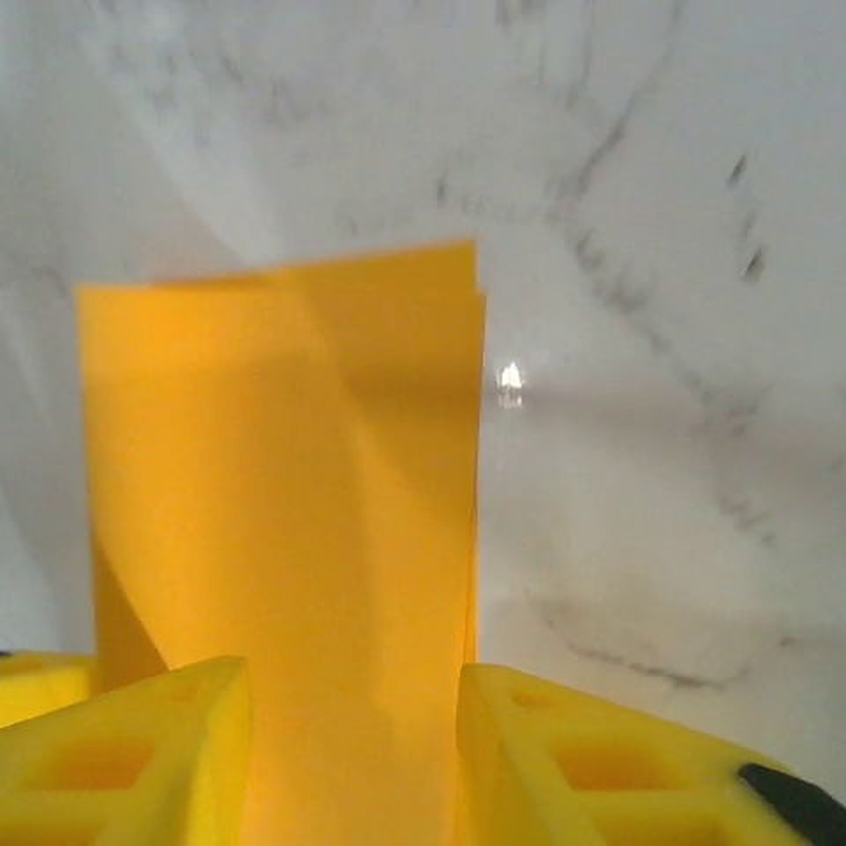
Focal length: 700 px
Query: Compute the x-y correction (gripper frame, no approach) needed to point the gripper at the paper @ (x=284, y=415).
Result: You'd move 1 centimeter to the left and 2 centimeters up.
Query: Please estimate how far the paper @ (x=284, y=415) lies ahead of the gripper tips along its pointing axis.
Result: 5 centimeters more.
